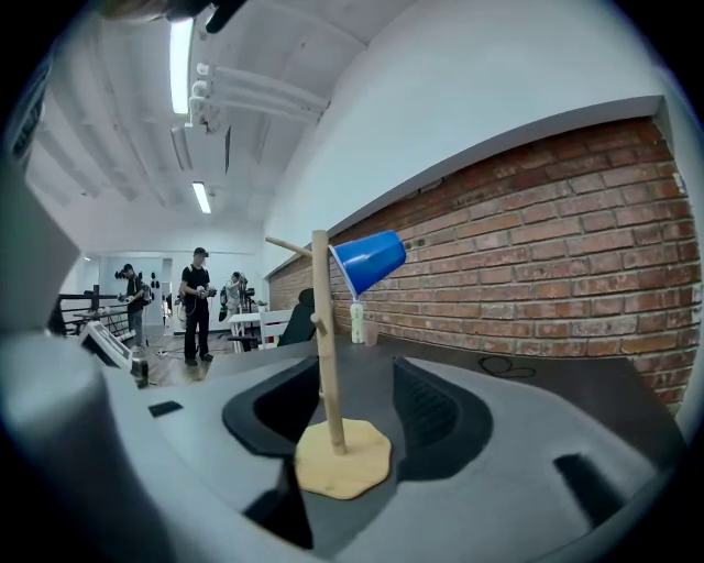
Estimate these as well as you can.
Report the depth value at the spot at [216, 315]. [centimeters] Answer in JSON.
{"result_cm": 357.6}
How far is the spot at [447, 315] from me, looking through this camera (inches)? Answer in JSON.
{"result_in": 23.5}
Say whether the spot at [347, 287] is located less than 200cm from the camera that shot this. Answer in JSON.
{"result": true}
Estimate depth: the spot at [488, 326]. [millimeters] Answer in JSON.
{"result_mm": 465}
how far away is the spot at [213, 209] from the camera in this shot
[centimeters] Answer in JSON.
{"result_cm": 339.5}
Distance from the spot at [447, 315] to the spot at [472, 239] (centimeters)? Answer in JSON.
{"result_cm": 30.5}
